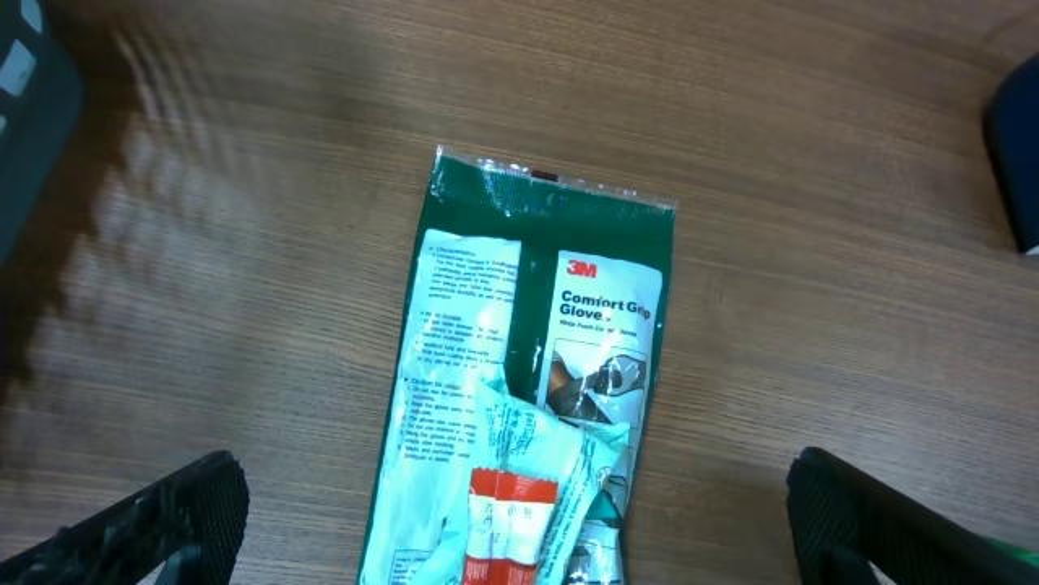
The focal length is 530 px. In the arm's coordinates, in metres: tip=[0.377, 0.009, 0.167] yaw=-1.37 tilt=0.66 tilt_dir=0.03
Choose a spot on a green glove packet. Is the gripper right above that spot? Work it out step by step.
Green glove packet: at (536, 325)
Going straight down, the gripper lands at: (480, 431)
Error right in the picture ≈ 0.029 m
Error up in the picture ≈ 0.050 m
Picture right, in the arm's axes = (cos(yaw), sin(yaw)) = (cos(-1.37), sin(-1.37)) = (0.199, -0.980)
Picture up, in the arm's axes = (-sin(yaw), cos(yaw)) = (0.980, 0.199)
Move = error right · picture right + error up · picture up = 0.029 · (0.199, -0.980) + 0.050 · (0.980, 0.199) = (0.055, -0.018) m
Goal = tip + move = (0.377, 0.009) + (0.055, -0.018) = (0.432, -0.009) m
Length of the move = √(0.055² + (-0.018)²) = 0.058 m
Lined up (within 0.02 m)? 0.058 ≥ 0.02, so no
